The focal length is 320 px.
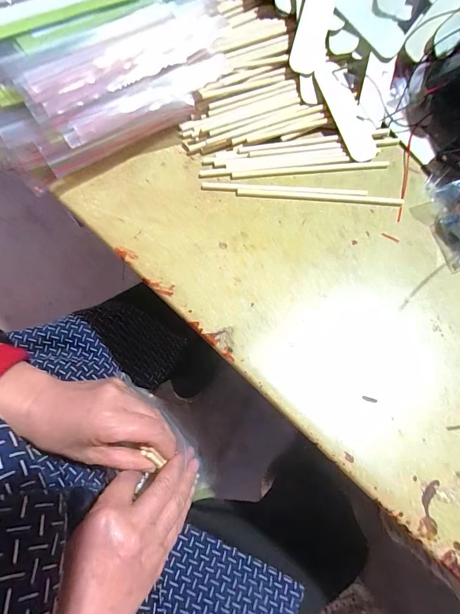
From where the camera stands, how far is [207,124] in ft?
1.015

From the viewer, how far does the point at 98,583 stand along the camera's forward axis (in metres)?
0.216

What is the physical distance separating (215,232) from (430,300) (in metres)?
0.188

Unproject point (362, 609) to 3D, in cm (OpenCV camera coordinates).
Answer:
(25.1, 57.2, 60.6)

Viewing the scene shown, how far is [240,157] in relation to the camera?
0.306 metres

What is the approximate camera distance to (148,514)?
24.8cm

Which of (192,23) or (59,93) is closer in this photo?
(59,93)

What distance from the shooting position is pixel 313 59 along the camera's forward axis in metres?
0.317

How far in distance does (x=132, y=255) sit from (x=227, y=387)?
664mm

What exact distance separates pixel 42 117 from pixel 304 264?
0.234m

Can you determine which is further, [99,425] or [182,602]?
[182,602]

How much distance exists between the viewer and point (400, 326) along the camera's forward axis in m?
0.256

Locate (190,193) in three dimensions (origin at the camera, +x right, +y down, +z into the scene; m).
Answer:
(-0.036, -0.105, 0.297)

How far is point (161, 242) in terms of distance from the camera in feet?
0.909

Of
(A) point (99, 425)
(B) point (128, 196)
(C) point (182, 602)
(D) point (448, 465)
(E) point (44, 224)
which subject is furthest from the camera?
(E) point (44, 224)

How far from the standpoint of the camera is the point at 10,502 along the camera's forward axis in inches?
5.80

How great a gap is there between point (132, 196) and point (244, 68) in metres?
0.168

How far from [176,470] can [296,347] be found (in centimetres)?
16.0

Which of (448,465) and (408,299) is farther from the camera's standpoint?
(408,299)

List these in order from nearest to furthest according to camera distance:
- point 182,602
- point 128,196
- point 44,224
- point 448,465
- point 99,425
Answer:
point 448,465, point 99,425, point 128,196, point 182,602, point 44,224

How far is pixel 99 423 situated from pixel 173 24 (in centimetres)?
32.9

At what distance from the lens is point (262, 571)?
35.4 cm

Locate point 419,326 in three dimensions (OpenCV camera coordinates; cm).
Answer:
(15.1, 1.6, 25.6)
